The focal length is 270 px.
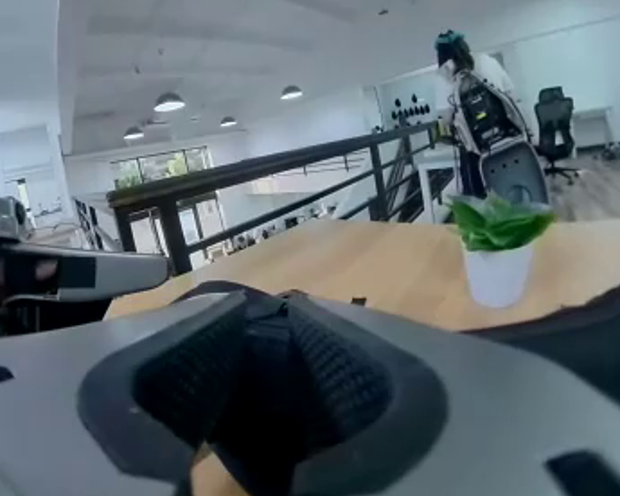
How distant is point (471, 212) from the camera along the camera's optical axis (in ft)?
1.22

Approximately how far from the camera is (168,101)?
3.54 meters

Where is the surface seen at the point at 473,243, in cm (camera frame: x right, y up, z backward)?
(20.7, -0.4, -33.5)

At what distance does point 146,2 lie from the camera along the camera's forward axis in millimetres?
2331

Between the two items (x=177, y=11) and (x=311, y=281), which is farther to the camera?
(x=177, y=11)

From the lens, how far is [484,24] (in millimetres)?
3676

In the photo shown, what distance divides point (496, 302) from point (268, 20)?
555.7 cm

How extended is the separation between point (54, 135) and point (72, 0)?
4025 millimetres

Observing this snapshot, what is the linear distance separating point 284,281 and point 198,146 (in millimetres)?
6274

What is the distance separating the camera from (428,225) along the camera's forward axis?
0.74 metres

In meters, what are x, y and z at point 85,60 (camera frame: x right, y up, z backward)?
(-3.978, 3.093, -2.965)

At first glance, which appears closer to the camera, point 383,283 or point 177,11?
point 383,283

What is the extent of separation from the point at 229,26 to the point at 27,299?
5.46 metres

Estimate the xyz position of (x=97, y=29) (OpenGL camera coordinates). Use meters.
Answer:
(-3.274, 3.197, -2.449)

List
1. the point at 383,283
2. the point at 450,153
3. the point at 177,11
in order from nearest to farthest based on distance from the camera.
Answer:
1. the point at 383,283
2. the point at 450,153
3. the point at 177,11

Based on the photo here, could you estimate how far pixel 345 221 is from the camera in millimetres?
929

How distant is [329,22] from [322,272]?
6038 mm

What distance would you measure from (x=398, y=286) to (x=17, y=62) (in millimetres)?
5034

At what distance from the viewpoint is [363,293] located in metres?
0.51

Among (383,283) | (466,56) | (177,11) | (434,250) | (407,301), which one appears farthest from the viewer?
(177,11)

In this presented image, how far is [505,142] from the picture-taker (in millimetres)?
1229

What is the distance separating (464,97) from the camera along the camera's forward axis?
3.977 ft

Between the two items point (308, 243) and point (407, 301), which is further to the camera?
point (308, 243)
